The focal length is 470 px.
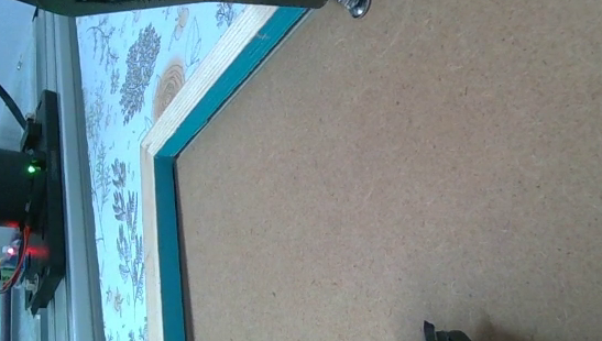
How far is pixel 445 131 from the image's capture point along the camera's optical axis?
0.346ft

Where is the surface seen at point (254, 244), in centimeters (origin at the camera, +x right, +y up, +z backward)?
(-1.5, -2.5, -16.2)

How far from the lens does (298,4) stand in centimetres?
13.4

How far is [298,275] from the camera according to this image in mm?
140

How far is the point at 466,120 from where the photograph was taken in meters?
0.101

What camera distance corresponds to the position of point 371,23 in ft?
0.432

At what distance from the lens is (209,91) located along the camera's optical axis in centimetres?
19.0

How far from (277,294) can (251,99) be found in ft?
0.233

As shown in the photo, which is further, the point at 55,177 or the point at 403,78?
the point at 55,177

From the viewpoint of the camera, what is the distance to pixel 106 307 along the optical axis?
29.0 cm

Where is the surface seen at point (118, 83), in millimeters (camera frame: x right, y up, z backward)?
(-121, 58, -342)

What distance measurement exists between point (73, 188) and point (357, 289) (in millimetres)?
304

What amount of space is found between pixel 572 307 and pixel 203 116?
160 millimetres

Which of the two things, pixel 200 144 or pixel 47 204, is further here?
pixel 47 204

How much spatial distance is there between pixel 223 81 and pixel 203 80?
0.012 metres

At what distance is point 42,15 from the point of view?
1.914ft

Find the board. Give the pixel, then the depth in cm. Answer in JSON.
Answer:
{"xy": [556, 158], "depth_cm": 8.3}
